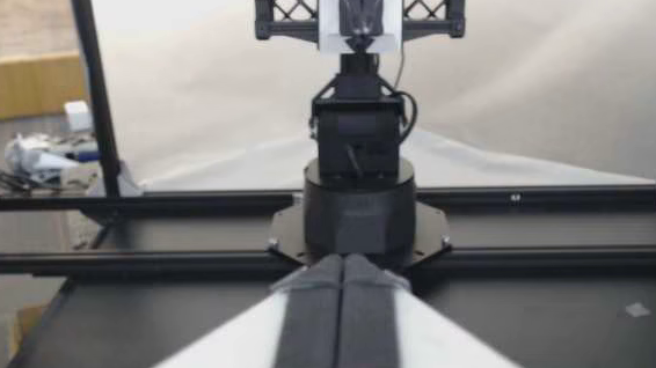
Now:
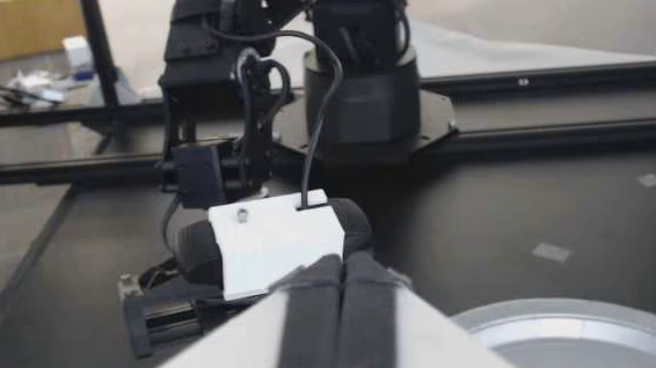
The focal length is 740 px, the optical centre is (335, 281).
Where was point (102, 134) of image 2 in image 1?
[101, 225]
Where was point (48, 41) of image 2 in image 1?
[50, 103]
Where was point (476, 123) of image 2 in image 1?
[469, 237]
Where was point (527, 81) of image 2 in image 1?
[519, 197]
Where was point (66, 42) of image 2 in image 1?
[68, 106]
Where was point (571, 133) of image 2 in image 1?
[561, 256]
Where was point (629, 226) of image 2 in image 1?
[616, 358]
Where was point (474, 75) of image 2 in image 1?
[468, 188]
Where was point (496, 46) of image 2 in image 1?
[490, 157]
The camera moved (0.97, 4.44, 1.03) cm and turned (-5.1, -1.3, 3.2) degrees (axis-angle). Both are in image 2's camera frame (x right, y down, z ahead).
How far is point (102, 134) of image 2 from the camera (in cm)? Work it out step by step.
Match in image 1: (101, 225)
Lens distortion: small
Corrected for the turn = (101, 225) rotated by (5.1, 1.3, -3.2) degrees = (113, 172)
Shift in y = 172 - 134 = 38 px
Pixels from centre = 172 - 281 = -109 px
Depth = (focal length · move down - pixels from centre · move ahead) / shift = (740 · 4.44 - (-109) · 1.03) / 38 = (3285.6 - (-112.27)) / 38 = 3397.87 / 38 = 89.4 cm
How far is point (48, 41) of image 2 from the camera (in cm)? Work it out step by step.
Match in image 1: (50, 103)
Lens distortion: small
Corrected for the turn = (50, 103) rotated by (5.1, 1.3, -3.2) degrees = (51, 50)
Shift in y = 50 - 41 = 9 px, too small to triangulate
Depth by eye ≈ 357.8 cm
